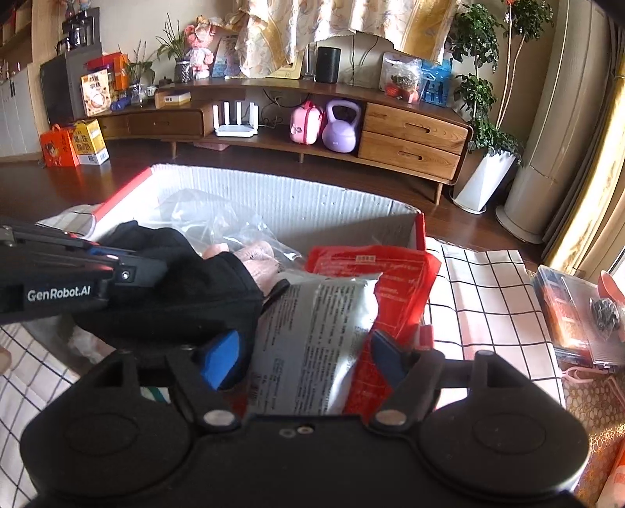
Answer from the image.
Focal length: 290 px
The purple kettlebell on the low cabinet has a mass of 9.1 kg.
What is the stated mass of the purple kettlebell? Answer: 9.1 kg
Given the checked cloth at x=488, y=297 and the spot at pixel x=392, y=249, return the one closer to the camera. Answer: spot at pixel x=392, y=249
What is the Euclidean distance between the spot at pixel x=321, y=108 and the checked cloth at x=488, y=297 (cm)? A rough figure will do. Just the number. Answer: 132
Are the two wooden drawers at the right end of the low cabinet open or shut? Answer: Both wooden drawers are shut.
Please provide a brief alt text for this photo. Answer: A black gripper is positioned over an open box of assorted packages and fabric items in a living room.
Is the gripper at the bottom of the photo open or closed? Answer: The gripper is open, with its two fingers held apart.
